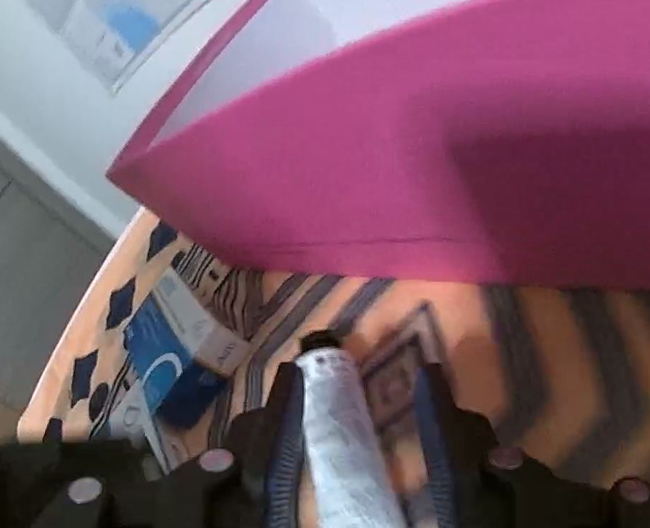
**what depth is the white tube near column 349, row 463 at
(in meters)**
0.131m

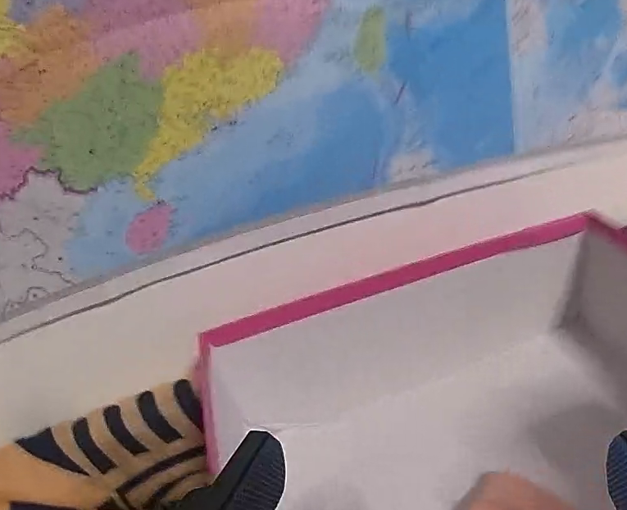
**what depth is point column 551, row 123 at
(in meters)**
0.361m

